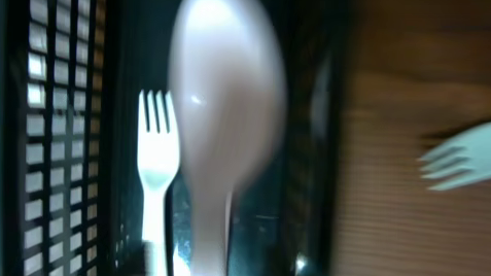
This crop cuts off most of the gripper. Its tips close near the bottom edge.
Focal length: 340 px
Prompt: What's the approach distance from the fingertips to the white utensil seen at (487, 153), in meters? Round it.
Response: 0.08 m

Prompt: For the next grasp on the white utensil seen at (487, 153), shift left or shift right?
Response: right

